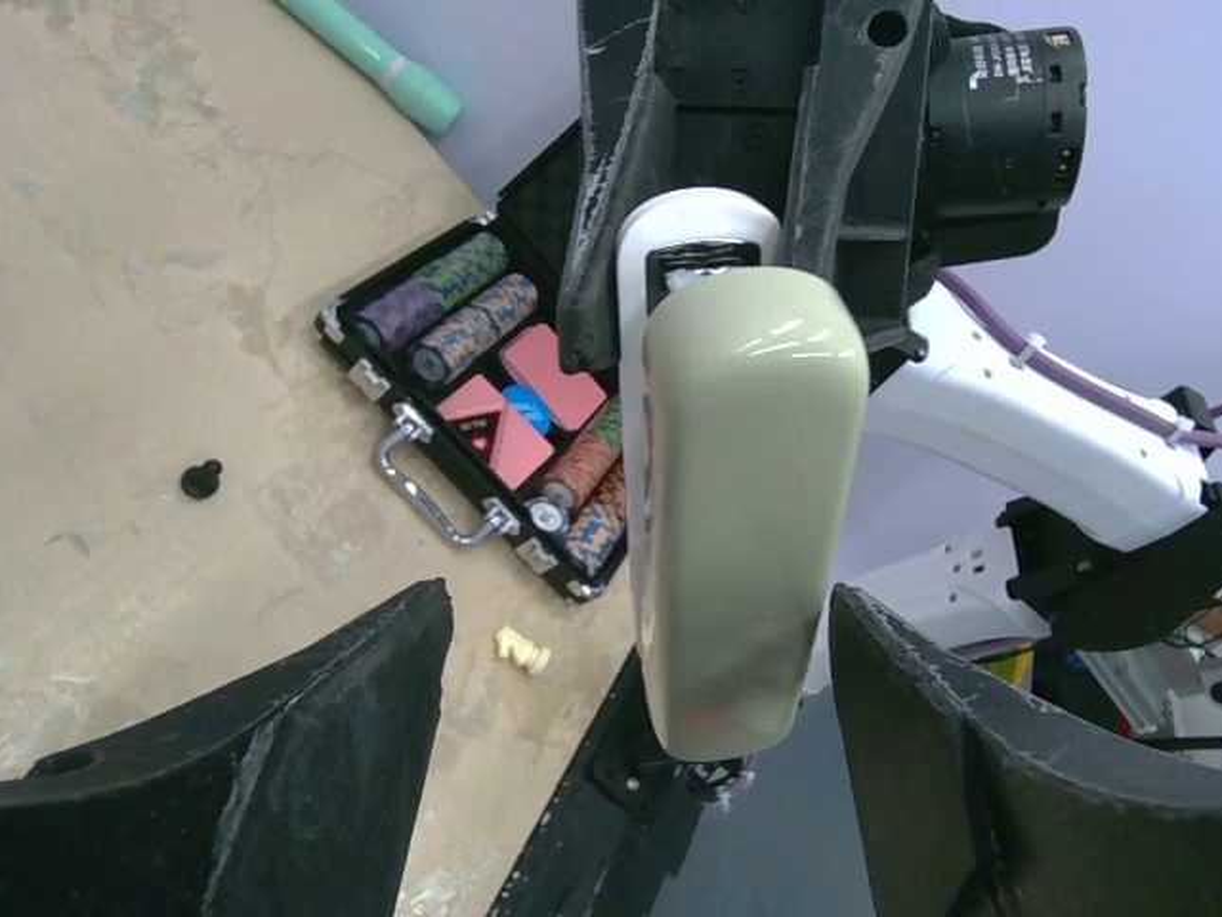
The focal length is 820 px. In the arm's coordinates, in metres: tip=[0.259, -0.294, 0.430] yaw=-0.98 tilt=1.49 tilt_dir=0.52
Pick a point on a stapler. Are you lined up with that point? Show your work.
Stapler: pixel (749, 497)
Going straight down, the gripper lands at: (107, 878)
Offset right in the image ≈ -0.017 m, ignoring height (the point only appears right of the landing spot because of the viewpoint)
Offset up in the image ≈ -0.008 m, ignoring height (the point only appears above the landing spot because of the viewpoint)
Image right, in the arm's axes = (cos(yaw), sin(yaw)) = (cos(-0.98), sin(-0.98)) = (0.557, -0.830)
Image up, in the arm's axes = (-sin(yaw), cos(yaw)) = (0.830, 0.557)
Move = offset right · image right + offset up · image up = -0.017 · (0.557, -0.830) + (-0.008) · (0.830, 0.557) = (-0.016, 0.010) m
Goal = tip + move = (0.259, -0.294) + (-0.016, 0.010) = (0.243, -0.284) m
Length of the move = √((-0.016)² + 0.010²) = 0.019 m
Lined up (within 0.02 m)? 0.019 < 0.02, so yes
